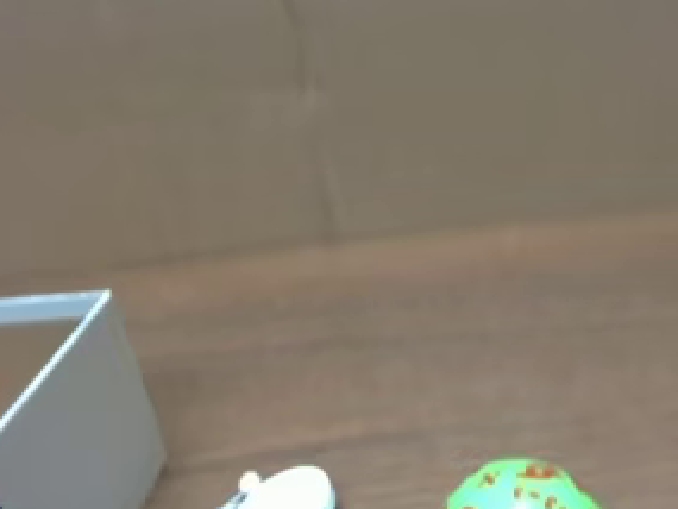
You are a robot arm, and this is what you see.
depth from camera for the point at (x=293, y=353)
Roughly is fine. Answer in a sentence.
=> The point at (x=293, y=353) sits about 50 cm away.
How far away from the viewer does the point at (x=303, y=72) sit? Roughly is fine. Tell me briefly.
=> 59 cm or so.
What's the depth to the point at (x=593, y=248)? Roughly is fine. Tell me briefly.
=> Around 56 cm.
Checking: how far is the point at (x=593, y=248) from the point at (x=293, y=353)? Roughly is fine. Tell me briefly.
=> About 23 cm apart.
Does the camera see the point at (x=624, y=329) at a greater distance than the point at (x=174, y=198)?
=> no
